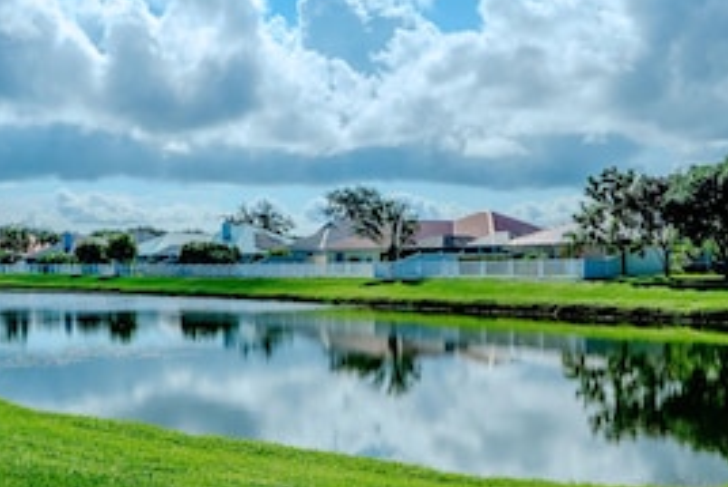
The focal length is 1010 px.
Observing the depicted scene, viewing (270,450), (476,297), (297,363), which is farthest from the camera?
(476,297)

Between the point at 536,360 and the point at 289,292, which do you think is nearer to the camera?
the point at 536,360

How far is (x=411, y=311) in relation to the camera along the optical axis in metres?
46.0

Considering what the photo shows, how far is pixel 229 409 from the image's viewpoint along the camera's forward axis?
16.8m

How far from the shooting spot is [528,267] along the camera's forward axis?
2075 inches

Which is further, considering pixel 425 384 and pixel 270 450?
pixel 425 384

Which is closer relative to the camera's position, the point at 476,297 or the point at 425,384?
the point at 425,384

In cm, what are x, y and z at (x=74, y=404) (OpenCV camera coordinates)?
(-502, 279, 1708)

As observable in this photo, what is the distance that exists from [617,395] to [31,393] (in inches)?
434

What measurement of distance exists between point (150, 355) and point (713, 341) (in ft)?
53.9

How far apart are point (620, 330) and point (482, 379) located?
14807 mm

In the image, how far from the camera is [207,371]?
22.2m

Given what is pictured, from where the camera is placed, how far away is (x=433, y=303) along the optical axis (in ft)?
155

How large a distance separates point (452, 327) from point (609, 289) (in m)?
10.0

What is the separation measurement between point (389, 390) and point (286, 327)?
16736 mm

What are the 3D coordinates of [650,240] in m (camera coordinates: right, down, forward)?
(17.02, -0.13, 62.38)

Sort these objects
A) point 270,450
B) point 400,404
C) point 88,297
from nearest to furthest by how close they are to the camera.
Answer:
point 270,450 → point 400,404 → point 88,297

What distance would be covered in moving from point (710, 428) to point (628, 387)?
15.4 ft

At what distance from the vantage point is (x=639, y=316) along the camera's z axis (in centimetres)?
3766

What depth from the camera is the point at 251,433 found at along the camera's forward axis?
14580 mm

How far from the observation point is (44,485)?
7.47 metres

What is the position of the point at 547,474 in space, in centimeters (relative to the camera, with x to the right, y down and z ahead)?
(215, 275, 1222)

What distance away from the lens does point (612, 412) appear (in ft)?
57.1
